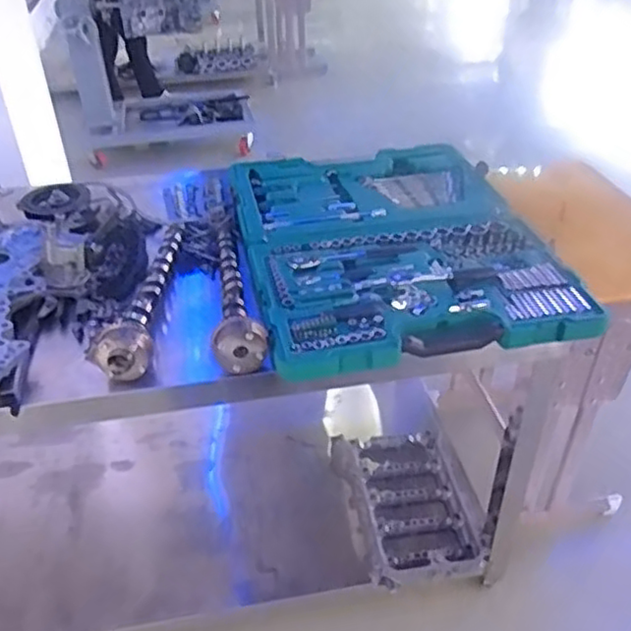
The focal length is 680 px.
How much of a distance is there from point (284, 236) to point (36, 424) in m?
0.918

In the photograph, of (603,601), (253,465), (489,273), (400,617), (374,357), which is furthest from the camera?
(603,601)

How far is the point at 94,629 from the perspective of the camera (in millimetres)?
1433

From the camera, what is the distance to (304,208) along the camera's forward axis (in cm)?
140.1

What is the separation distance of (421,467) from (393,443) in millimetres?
97

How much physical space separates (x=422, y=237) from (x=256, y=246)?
0.318 metres

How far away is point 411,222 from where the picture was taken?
134.8 cm

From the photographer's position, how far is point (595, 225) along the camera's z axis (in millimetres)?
1633

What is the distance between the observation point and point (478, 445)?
186.6 cm

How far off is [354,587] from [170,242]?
31.34 inches

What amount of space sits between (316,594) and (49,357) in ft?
2.399

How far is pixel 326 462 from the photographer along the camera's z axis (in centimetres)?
170.6

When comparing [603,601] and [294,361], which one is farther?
[603,601]

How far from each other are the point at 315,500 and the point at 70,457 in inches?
25.58

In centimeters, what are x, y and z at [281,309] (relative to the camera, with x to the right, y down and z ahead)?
(-5.5, -1.0, 110.0)

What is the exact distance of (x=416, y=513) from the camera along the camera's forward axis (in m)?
1.557

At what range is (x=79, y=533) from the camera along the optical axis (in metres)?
1.582

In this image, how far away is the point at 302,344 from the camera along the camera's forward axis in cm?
103.4

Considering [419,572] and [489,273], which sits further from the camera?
[419,572]

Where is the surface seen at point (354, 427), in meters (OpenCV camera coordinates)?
(0.101, 0.291, 1.763)

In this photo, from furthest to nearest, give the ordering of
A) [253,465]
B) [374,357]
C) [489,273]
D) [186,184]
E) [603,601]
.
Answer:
[603,601] > [253,465] > [186,184] > [489,273] > [374,357]

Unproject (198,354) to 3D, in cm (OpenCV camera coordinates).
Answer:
(-19.9, 6.6, 114.3)

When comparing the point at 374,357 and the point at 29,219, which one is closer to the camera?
the point at 374,357
